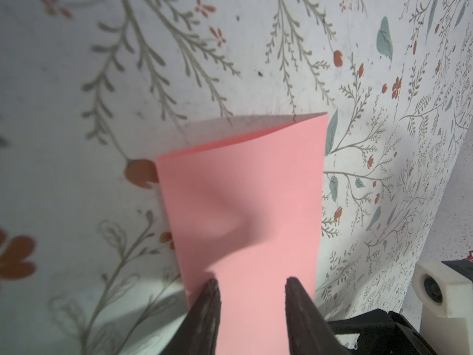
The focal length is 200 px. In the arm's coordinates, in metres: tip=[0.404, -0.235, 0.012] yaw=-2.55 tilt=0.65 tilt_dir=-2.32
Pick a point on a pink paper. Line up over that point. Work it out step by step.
Pink paper: at (242, 186)
Going straight down, the gripper lands at: (239, 274)
Offset right in the picture ≈ 0.002 m
Offset up in the picture ≈ 0.046 m
Picture right, in the arm's axes = (cos(yaw), sin(yaw)) = (cos(-2.55), sin(-2.55)) = (-0.830, -0.558)
Picture up, in the arm's axes = (-sin(yaw), cos(yaw)) = (0.558, -0.830)
Move = offset right · picture right + offset up · picture up = 0.002 · (-0.830, -0.558) + 0.046 · (0.558, -0.830) = (0.024, -0.039) m
Goal = tip + move = (0.404, -0.235) + (0.024, -0.039) = (0.428, -0.274) m
Length of the move = √(0.024² + (-0.039)²) = 0.046 m
Lined up already (within 0.02 m)? 0.046 ≥ 0.02, so no
